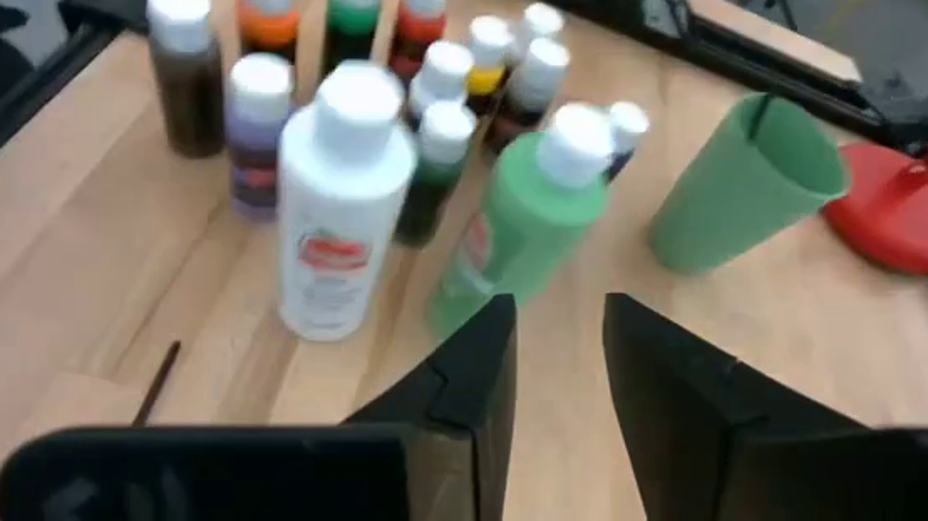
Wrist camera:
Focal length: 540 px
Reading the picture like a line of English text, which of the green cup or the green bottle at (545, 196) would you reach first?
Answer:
the green bottle
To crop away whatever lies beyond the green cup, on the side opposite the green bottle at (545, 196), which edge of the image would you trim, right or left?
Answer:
right
